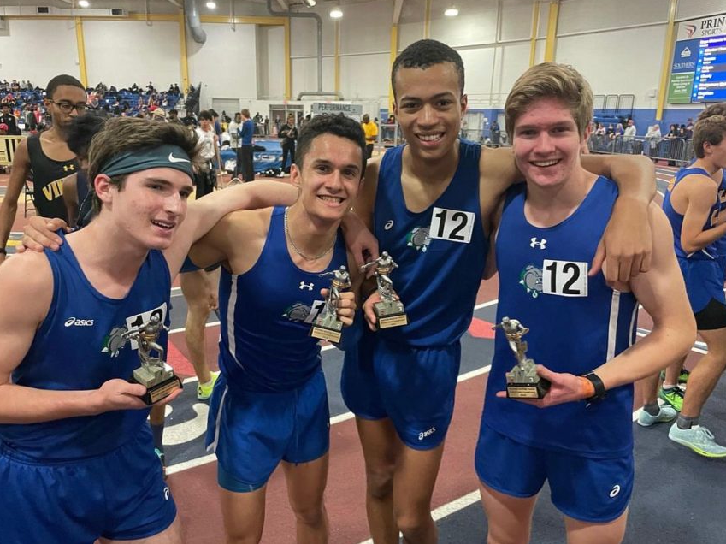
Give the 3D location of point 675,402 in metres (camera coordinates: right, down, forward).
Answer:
(2.88, 1.20, 5.02)

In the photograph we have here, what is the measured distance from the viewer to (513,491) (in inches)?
94.3

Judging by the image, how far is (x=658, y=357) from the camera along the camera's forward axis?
207cm

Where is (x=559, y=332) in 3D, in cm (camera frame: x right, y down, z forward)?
(80, 25, 222)

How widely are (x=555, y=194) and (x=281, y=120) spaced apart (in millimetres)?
32497

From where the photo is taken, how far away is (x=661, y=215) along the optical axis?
2.08 m

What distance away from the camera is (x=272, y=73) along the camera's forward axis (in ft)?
121

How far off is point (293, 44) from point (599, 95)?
784 inches

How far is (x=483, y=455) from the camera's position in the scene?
98.4 inches

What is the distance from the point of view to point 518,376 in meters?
1.91

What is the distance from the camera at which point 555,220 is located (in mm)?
2202

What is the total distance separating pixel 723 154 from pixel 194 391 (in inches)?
191

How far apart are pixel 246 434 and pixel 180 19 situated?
37.4 m

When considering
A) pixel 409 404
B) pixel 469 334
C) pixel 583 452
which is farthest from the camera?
pixel 469 334

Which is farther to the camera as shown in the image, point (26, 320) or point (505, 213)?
point (505, 213)

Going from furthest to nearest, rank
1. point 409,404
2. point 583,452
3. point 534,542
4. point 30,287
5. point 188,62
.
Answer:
point 188,62 > point 534,542 > point 409,404 > point 583,452 > point 30,287

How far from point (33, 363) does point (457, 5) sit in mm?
32930

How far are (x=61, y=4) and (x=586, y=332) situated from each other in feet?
134

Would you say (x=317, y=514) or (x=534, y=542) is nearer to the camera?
(x=317, y=514)

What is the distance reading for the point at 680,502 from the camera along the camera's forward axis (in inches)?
150

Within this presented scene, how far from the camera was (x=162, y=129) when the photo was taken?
6.65 ft

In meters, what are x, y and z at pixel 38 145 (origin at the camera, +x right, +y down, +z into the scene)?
(-2.42, -0.94, 4.09)

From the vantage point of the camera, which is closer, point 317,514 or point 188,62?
point 317,514
